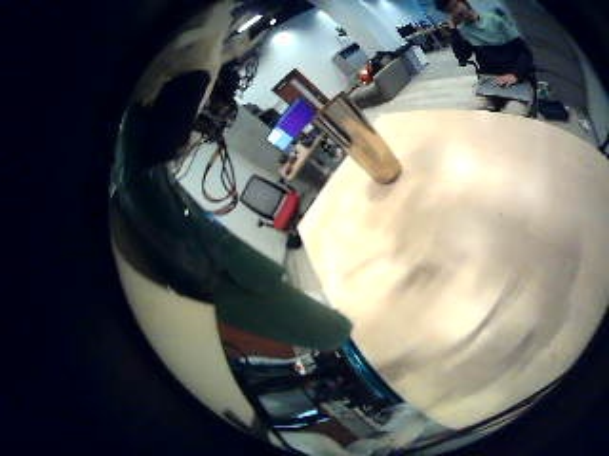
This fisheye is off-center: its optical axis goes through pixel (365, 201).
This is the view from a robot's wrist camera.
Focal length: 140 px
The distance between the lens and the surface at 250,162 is 1.77 m.
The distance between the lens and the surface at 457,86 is 1.47 m.
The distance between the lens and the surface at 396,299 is 0.27 m.
